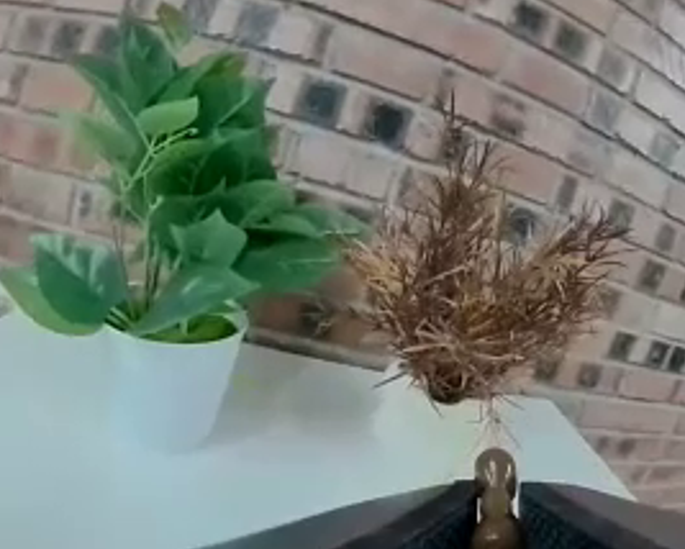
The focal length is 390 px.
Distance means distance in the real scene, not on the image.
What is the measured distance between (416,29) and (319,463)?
0.45 meters

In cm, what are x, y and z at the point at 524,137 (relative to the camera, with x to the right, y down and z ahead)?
(20.6, -17.1, 41.7)

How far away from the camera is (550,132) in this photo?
41.3cm

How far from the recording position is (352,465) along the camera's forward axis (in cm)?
30.7

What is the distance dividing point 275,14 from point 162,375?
1.232ft

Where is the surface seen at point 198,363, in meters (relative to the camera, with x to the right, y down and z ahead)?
(-0.095, 0.056, 0.261)

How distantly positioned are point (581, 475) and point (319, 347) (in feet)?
1.11

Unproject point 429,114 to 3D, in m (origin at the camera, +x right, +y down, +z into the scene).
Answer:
(0.089, -0.183, 0.420)

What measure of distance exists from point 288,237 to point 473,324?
159 mm

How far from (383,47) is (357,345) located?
0.34 m

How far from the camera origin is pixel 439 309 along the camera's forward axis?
250mm

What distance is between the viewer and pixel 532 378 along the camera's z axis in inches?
19.04

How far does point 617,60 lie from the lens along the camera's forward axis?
0.38 m

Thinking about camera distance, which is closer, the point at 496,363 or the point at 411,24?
the point at 496,363

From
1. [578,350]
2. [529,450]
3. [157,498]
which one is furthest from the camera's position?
[578,350]

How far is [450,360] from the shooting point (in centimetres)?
26.3

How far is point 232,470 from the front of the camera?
0.28m

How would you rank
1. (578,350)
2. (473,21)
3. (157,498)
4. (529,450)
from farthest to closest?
(578,350), (473,21), (529,450), (157,498)

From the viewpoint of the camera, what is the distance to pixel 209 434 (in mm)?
314

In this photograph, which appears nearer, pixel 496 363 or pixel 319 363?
pixel 496 363

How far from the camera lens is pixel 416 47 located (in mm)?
404

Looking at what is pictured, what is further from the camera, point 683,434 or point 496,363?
point 683,434

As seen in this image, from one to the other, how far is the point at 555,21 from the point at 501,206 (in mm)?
246
